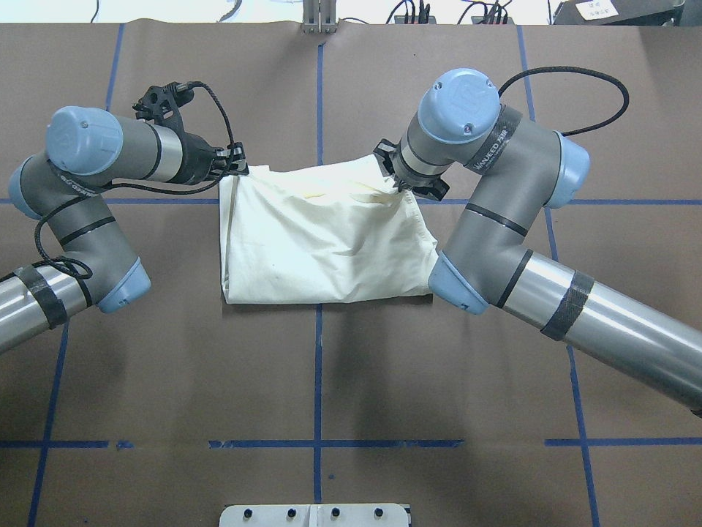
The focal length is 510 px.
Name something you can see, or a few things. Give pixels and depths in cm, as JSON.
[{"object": "black power adapter box", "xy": [568, 12], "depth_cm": 112.2}, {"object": "aluminium frame post", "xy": [319, 16], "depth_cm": 99.2}]
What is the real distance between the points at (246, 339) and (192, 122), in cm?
42.6
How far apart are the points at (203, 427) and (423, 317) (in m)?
0.38
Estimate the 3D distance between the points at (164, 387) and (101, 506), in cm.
17.9
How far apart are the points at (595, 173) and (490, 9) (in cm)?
46.7
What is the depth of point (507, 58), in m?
1.02
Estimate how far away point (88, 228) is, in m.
0.65
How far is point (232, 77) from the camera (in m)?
0.99
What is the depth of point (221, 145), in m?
0.94
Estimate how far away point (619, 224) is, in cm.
89.1
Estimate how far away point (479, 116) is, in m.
0.52
